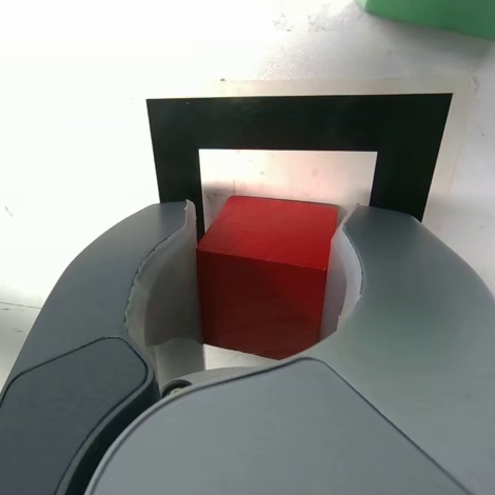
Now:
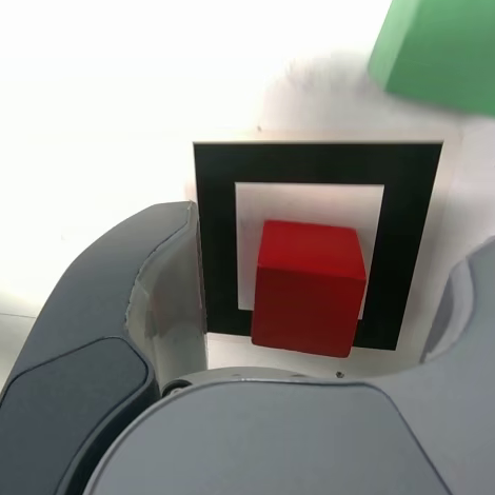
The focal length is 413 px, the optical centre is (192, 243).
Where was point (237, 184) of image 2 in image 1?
[201, 151]
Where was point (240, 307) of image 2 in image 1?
hidden
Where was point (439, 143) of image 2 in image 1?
[448, 95]
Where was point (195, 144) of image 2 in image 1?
[149, 102]
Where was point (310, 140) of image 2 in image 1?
[284, 94]
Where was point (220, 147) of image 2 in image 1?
[178, 106]
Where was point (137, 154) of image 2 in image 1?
[83, 115]
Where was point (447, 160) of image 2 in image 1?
[457, 118]
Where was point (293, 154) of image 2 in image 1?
[264, 112]
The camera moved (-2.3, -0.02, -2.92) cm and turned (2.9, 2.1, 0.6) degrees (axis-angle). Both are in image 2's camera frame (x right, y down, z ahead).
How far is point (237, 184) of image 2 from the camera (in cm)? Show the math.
Same point in image 1: (201, 151)
Lens distortion: small
Without the rotation = (201, 151) rotated by (-2.9, -2.1, -0.6) degrees = (185, 173)
Parallax in x = 185 − 237 = -52 px
Pixels from centre = 185 − 192 = -7 px
Depth = (focal length × move right − pixels from centre × move ahead) ÷ parallax = (413 × (-2.3) − (-7) × (-2.92)) ÷ (-52) = (-949.9 − 20.44) ÷ (-52) = -970.34 ÷ (-52) = 18.7 cm
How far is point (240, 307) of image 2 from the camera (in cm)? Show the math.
Same point in image 1: hidden, so can't triangulate
Depth ≈ 21.5 cm
